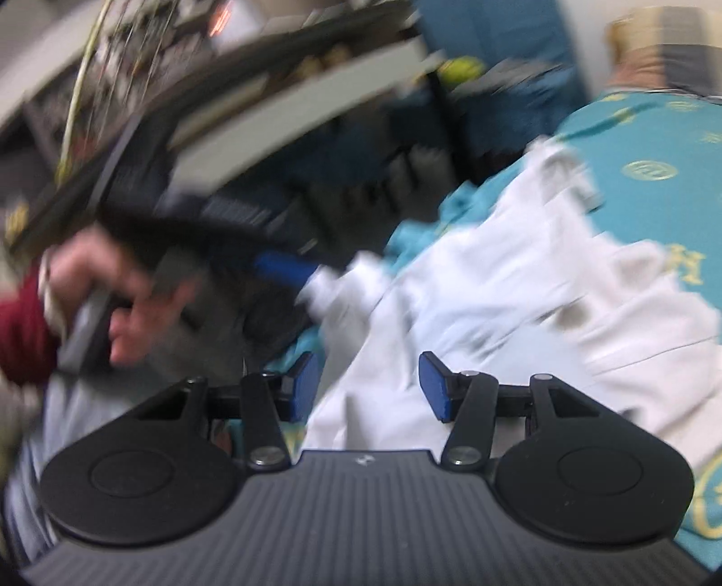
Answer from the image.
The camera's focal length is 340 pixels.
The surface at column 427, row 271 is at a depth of 30.2 centimeters.
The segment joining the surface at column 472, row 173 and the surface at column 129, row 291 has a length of 90.4 centimeters.
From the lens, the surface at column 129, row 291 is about 16.9 centimeters away.
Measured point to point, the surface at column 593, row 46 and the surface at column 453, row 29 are 59.6 centimeters apart.
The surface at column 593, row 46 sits 78.1 centimeters from the camera.
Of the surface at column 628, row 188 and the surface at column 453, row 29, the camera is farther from the surface at column 453, row 29.
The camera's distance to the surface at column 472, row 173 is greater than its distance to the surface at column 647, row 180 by 57.1 centimeters.
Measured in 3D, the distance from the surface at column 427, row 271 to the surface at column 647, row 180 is 35.0 centimeters.
